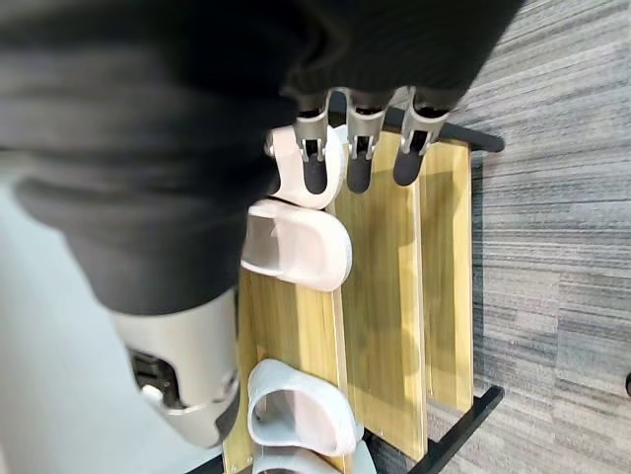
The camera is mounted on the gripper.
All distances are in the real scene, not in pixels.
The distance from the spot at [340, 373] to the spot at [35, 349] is 37 centimeters.
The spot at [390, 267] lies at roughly 49 centimeters from the camera.
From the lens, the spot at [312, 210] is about 33 centimeters away.
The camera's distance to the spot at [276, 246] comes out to 39 centimeters.
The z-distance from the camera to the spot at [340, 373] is 38 centimeters.
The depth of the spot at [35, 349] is 37 centimeters.
